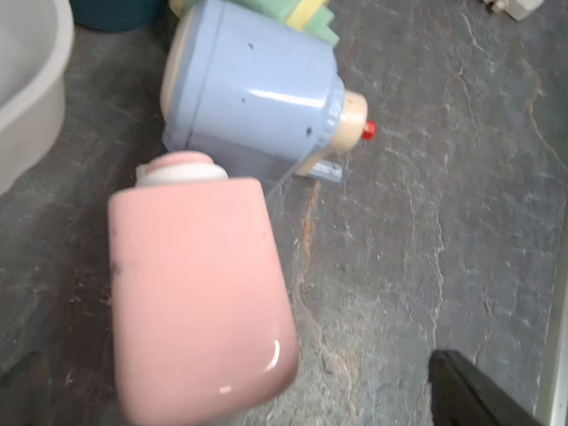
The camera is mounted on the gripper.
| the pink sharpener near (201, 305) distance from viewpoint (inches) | 4.3 |
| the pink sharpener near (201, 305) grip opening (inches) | 2.0 |
